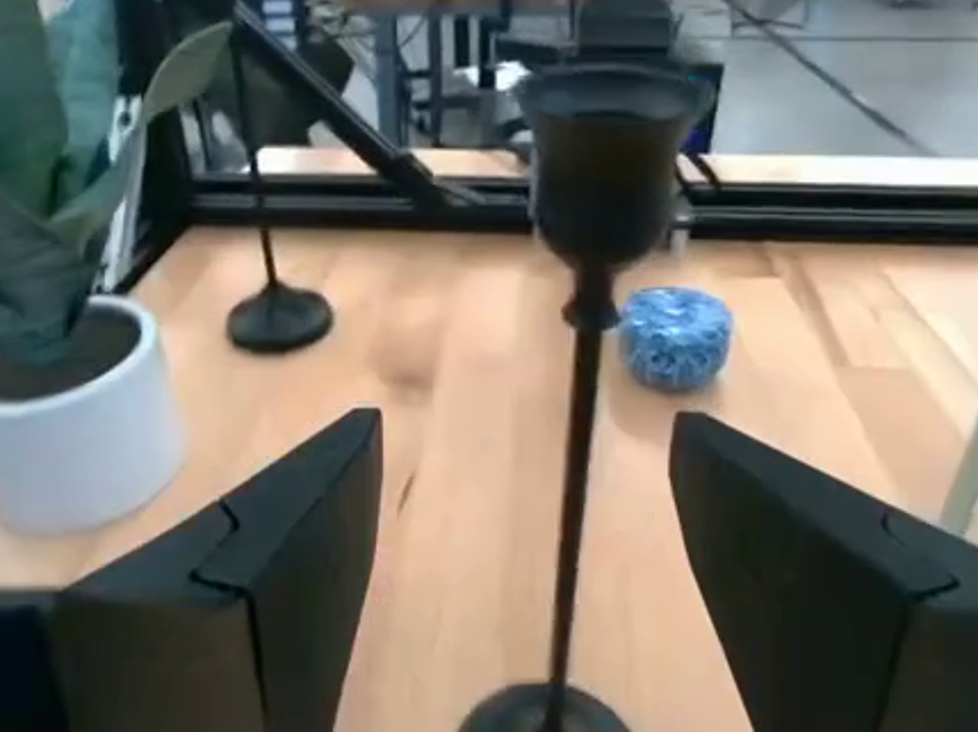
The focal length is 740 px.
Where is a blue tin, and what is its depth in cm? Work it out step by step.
Pixel: (675, 336)
Edge pixels: (621, 339), (730, 339)
Size in pixels = 730 - 621 = 109 px
True size ~ 5.9 cm
Distance = focal length * true size / size in pixels = 740 * 5.9 / 109 = 40.1 cm
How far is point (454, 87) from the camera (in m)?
3.08
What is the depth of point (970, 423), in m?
0.40
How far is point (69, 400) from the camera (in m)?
0.31
